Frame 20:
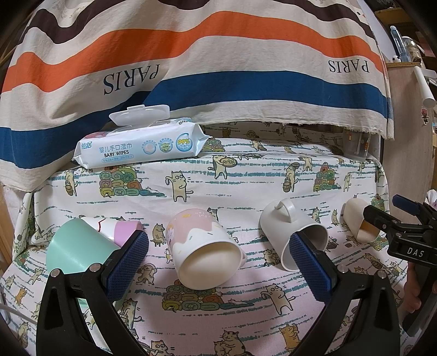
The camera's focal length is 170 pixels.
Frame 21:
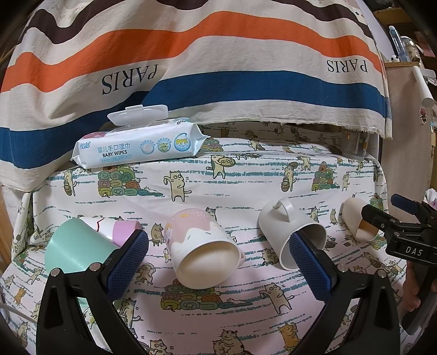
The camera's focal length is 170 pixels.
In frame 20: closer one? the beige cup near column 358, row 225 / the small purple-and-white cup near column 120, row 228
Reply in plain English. The small purple-and-white cup is nearer.
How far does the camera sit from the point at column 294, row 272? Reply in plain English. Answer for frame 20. Roughly 0.207 m from the viewpoint.
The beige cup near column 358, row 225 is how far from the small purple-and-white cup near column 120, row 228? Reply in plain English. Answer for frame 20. Just about 0.435 m.
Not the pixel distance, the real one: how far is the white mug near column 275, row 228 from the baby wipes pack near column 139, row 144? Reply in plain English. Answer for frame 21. 0.235 m or so.
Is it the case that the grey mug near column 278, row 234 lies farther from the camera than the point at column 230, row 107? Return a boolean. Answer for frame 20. false
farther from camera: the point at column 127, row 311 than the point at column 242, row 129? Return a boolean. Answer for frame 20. false
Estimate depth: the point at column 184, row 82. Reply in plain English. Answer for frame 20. Roughly 0.265 m.
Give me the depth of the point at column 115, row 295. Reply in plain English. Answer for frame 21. Its depth is about 0.058 m.
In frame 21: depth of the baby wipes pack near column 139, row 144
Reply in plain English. The baby wipes pack near column 139, row 144 sits about 0.212 m away.
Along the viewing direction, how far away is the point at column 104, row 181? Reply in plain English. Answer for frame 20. Maybe 0.225 m.
